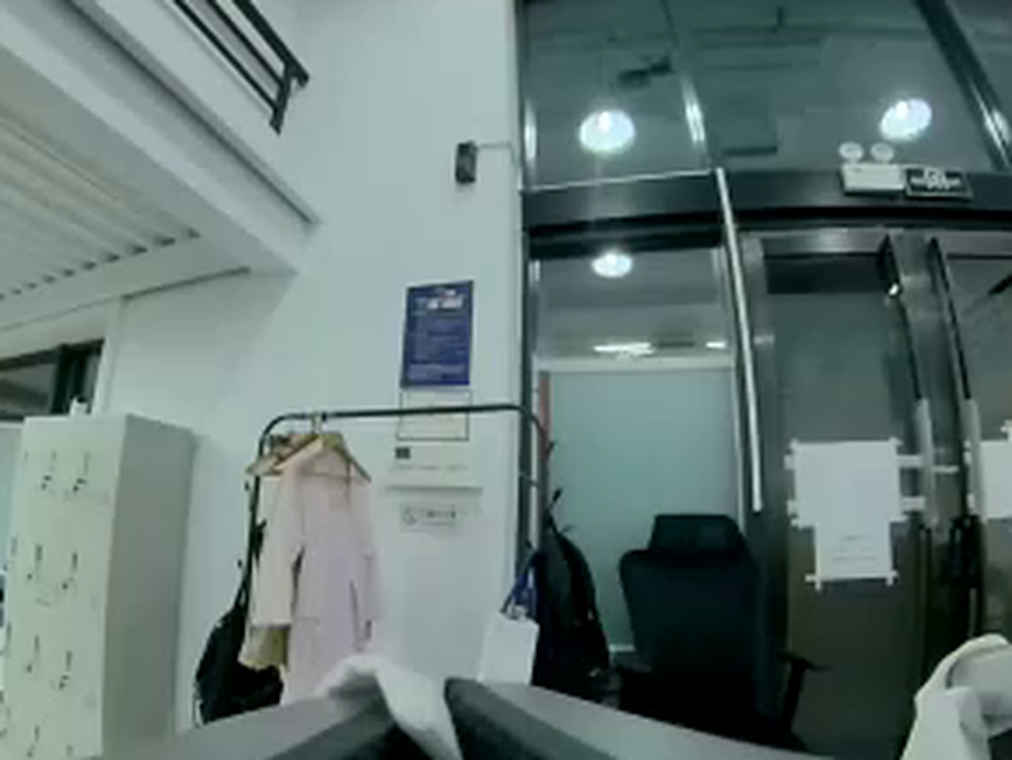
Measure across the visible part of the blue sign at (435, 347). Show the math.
Actual span ≈ 48.2 cm
Edge pixels: (435, 285), (435, 390)
Apparent span = 390 − 285 = 105 px
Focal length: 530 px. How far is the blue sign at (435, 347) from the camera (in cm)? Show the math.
Distance = focal length × actual span / apparent span = 530 × 48.2 / 105 = 243.3 cm
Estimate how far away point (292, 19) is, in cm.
284.8
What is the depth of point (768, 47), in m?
2.193
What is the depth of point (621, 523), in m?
2.126
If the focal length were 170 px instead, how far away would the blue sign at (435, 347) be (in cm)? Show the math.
Distance = focal length × actual span / apparent span = 170 × 48.2 / 105 = 78.0 cm
